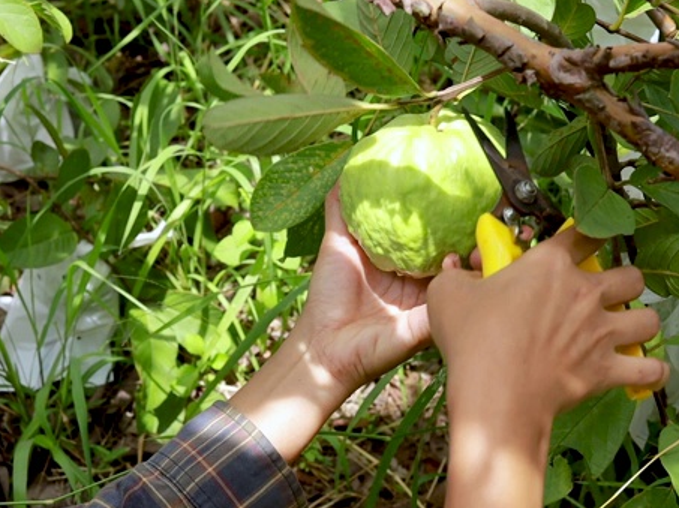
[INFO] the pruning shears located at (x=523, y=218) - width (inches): 2
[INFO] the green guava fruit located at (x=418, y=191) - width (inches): 4
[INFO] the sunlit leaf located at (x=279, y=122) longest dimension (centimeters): 10
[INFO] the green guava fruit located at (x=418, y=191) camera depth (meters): 0.99
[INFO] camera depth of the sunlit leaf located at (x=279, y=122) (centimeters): 94
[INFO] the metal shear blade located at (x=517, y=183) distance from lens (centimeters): 100
